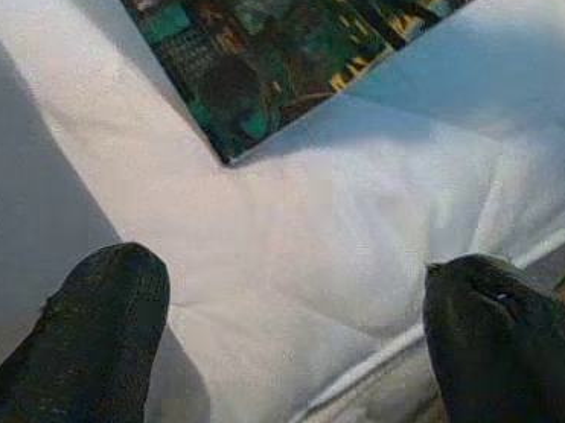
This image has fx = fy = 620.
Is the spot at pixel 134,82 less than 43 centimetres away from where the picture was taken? yes
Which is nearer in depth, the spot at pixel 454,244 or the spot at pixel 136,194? spot at pixel 136,194
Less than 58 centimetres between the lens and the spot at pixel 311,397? yes
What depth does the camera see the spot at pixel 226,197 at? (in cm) 29
